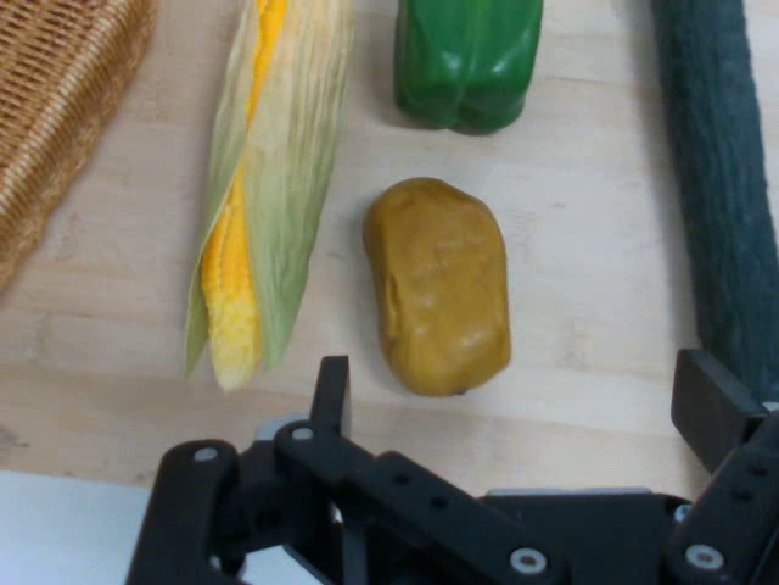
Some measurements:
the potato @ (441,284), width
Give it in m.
0.052
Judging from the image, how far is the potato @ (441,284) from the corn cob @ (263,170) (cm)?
8.5
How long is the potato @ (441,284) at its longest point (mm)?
91
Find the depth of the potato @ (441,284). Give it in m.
0.284
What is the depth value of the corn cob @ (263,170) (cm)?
29.6
